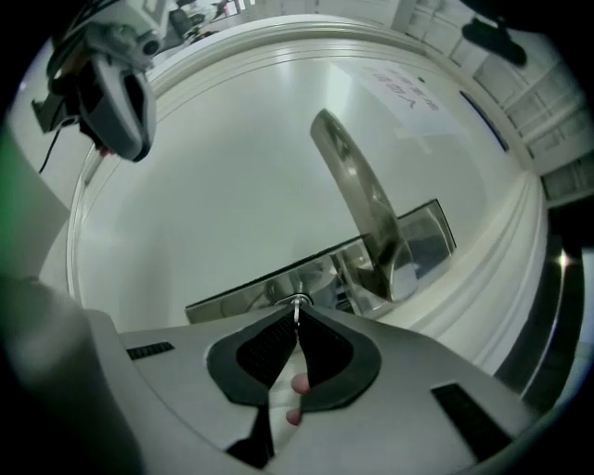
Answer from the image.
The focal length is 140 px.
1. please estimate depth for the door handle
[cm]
About 7.6 centimeters.
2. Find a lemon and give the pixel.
Lemon not found.
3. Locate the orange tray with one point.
No orange tray in view.
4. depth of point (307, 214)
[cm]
About 14.0 centimeters.
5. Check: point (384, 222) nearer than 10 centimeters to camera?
Yes.
